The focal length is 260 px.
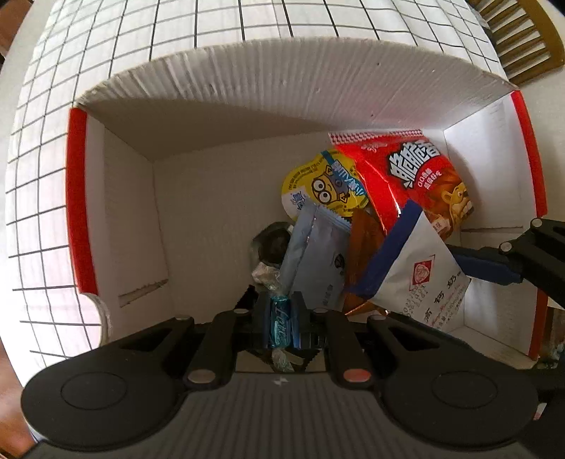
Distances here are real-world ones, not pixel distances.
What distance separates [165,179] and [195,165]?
1.06 inches

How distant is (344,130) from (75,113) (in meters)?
0.190

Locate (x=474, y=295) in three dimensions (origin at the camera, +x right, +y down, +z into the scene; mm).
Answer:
(184, 56, 195)

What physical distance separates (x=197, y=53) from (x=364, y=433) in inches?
5.51

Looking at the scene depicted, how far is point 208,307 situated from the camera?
195 mm

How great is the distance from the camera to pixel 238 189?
196 mm

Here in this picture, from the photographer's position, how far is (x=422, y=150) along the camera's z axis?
16.7 centimetres

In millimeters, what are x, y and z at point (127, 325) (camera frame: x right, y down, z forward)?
(-79, 47, 116)

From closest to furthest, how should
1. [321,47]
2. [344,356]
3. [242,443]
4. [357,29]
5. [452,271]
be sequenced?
[242,443]
[344,356]
[321,47]
[452,271]
[357,29]

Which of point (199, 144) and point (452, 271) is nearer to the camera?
point (452, 271)

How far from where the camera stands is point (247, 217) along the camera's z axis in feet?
0.645

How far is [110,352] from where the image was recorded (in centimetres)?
6.2

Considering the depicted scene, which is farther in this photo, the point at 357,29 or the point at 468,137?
the point at 357,29

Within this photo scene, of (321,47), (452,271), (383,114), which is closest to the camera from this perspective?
(321,47)

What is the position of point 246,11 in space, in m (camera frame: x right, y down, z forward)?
(-0.034, -0.232, 0.198)

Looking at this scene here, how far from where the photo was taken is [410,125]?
0.195 meters

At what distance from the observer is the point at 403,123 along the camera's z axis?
0.191 meters

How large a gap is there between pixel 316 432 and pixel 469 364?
1.80 inches

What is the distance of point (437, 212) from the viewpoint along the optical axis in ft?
0.495

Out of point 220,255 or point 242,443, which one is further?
point 220,255

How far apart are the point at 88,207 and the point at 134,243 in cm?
4.8

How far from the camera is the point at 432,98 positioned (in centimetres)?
14.5
